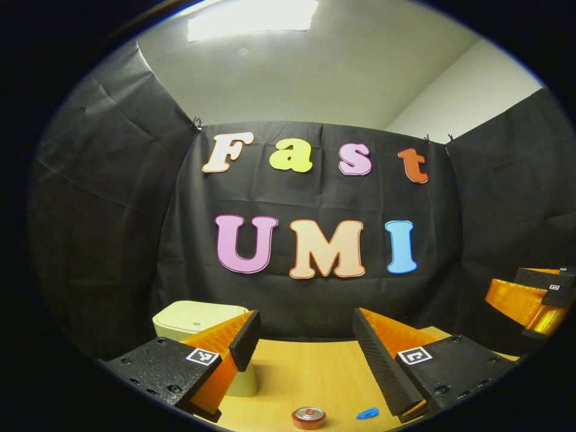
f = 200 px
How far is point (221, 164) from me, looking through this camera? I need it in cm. 96.3 cm
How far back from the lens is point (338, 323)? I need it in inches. 28.2 in
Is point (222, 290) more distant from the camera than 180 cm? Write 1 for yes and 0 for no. 0
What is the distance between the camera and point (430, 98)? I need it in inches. 40.5 in
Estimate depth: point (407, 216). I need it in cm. 77.9 cm
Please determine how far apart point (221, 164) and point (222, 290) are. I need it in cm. 73.5 cm
